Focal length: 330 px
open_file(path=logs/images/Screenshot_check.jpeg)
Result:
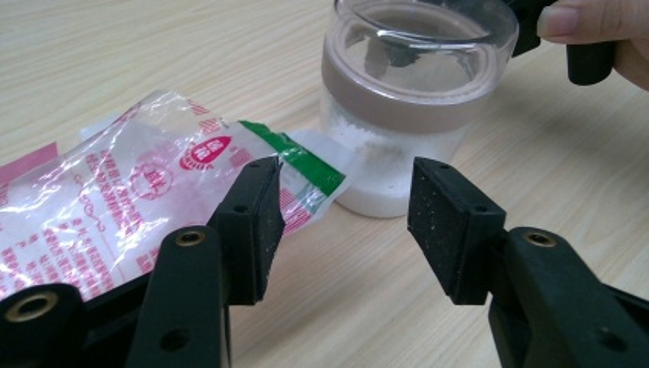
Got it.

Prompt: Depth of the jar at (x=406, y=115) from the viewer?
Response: 14.1cm

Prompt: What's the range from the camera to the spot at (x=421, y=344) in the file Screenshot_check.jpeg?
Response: 16.3cm

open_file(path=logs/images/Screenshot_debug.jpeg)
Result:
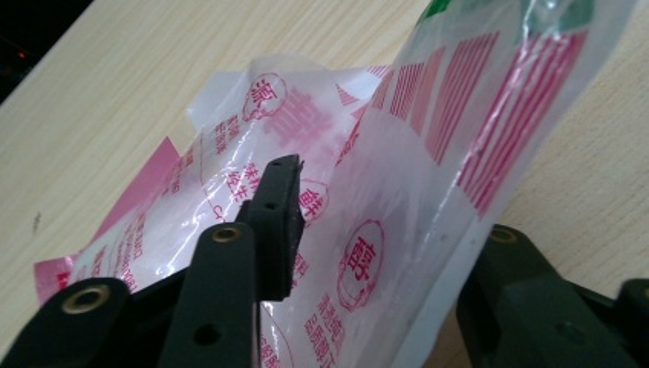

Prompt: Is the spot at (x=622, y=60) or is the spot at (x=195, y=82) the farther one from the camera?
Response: The spot at (x=195, y=82)

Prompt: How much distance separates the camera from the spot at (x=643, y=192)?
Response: 8.8cm

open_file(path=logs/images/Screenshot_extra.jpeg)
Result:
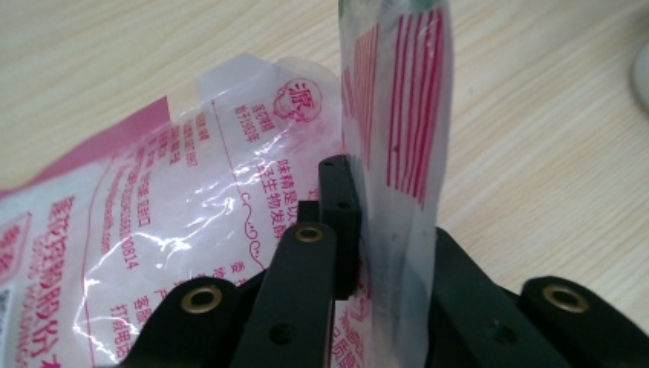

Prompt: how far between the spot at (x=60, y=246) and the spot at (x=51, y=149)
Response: 6.3cm

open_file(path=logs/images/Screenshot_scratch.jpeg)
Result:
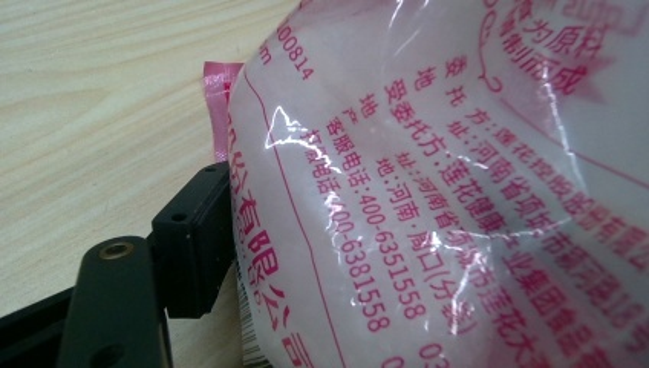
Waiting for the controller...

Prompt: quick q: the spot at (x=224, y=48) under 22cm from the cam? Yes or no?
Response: Yes

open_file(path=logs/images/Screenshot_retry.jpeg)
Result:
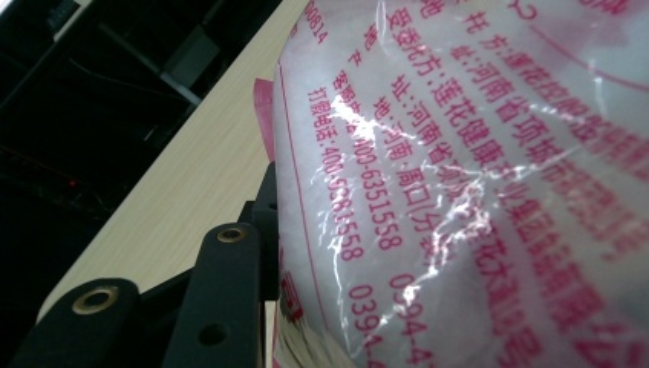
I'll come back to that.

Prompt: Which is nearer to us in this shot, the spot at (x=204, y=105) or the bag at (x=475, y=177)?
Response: The bag at (x=475, y=177)

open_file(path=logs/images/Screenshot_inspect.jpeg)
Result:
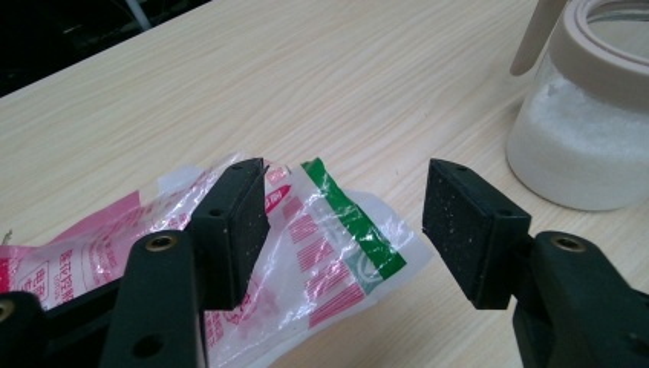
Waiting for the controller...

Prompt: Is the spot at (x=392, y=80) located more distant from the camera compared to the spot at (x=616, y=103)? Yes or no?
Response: Yes

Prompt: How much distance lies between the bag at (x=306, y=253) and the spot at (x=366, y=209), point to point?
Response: 3.6cm

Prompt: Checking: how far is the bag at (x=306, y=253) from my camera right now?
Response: 15.2cm

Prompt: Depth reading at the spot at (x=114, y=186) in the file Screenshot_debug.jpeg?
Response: 19.8cm

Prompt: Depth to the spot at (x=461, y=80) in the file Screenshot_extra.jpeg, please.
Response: 16.3cm

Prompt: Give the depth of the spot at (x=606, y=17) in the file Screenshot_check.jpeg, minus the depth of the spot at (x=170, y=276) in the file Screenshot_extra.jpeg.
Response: 4.4cm

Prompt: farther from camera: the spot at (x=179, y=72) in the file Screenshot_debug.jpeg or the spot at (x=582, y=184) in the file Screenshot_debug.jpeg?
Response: The spot at (x=179, y=72) in the file Screenshot_debug.jpeg

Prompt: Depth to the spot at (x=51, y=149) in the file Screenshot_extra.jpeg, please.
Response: 15.9cm

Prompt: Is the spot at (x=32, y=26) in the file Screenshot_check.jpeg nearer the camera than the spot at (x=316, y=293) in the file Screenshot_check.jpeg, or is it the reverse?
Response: The spot at (x=316, y=293) in the file Screenshot_check.jpeg

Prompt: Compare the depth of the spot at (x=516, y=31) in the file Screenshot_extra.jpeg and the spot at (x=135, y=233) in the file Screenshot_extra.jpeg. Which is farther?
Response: The spot at (x=516, y=31) in the file Screenshot_extra.jpeg

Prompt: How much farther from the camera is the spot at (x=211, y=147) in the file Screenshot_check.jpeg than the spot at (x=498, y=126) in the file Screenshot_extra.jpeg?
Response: 2.6cm

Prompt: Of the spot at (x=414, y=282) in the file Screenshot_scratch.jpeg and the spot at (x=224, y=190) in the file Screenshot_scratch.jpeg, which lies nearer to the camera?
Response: The spot at (x=414, y=282) in the file Screenshot_scratch.jpeg

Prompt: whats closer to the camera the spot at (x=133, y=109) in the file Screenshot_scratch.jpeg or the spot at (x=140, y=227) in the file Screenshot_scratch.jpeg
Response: The spot at (x=140, y=227) in the file Screenshot_scratch.jpeg

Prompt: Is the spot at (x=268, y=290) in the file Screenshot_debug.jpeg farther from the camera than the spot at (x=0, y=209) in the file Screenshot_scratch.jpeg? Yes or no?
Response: No

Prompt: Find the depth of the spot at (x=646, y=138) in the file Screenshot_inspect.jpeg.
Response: 14.4cm

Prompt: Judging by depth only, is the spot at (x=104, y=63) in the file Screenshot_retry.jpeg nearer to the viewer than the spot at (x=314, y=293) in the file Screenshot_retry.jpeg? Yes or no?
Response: No

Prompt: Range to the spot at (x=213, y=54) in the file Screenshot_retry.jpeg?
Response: 153.9cm

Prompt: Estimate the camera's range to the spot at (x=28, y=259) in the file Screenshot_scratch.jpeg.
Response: 9.7cm

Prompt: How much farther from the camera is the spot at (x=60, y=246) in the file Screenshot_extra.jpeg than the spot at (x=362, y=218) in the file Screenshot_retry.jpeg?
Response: 5.2cm

